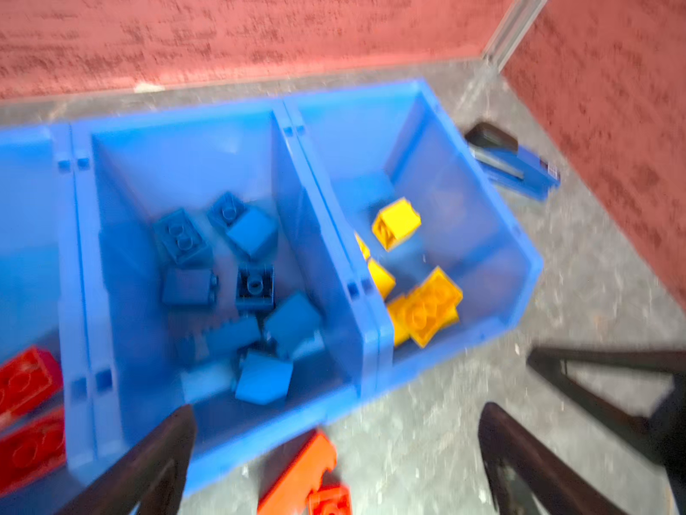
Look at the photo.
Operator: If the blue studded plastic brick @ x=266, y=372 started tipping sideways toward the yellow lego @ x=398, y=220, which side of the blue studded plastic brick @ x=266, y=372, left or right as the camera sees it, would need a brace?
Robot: Right.
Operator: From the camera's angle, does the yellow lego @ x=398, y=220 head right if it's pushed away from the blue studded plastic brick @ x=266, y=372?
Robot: Yes.
